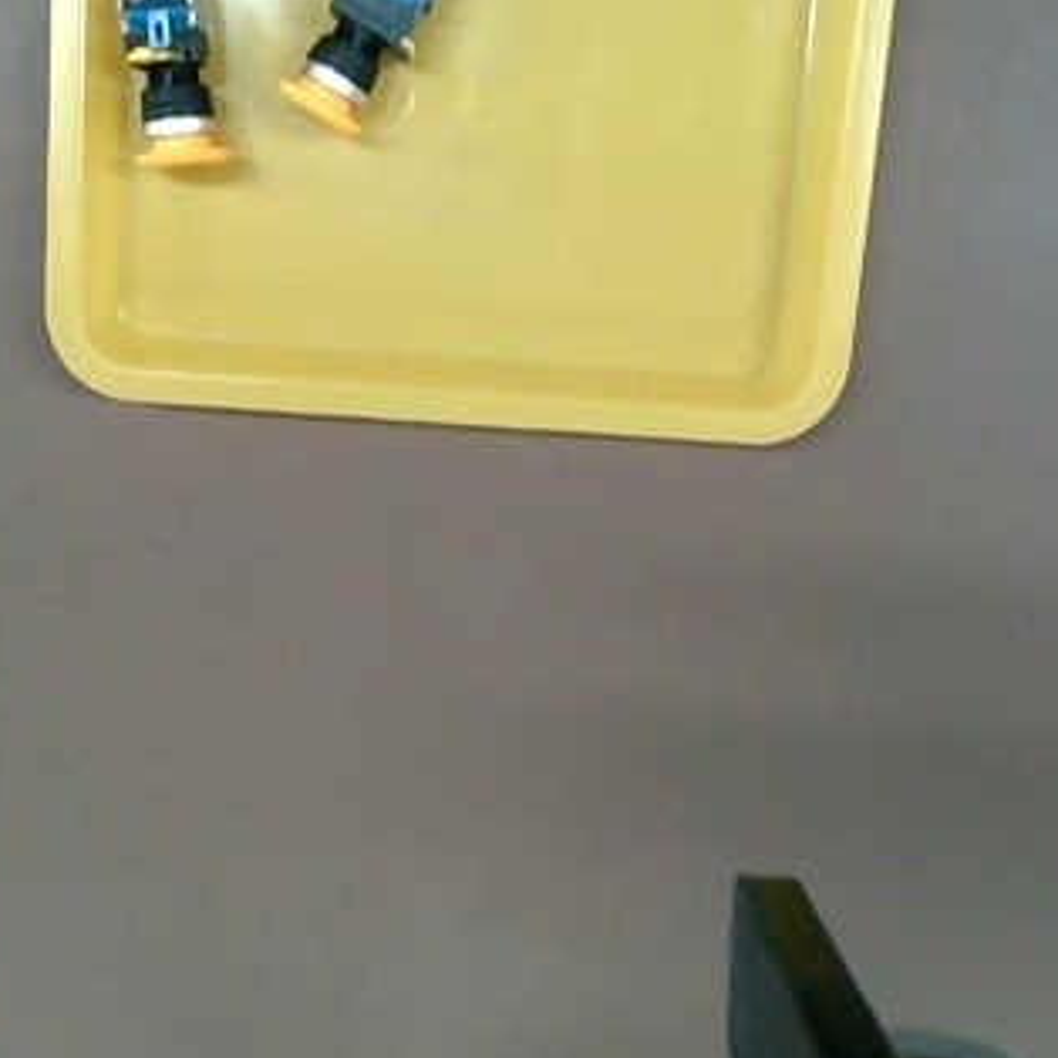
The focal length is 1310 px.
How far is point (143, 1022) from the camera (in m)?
0.623
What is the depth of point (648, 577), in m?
0.585
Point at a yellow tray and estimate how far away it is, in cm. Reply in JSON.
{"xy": [594, 213], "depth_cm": 55.8}
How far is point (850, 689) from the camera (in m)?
0.594
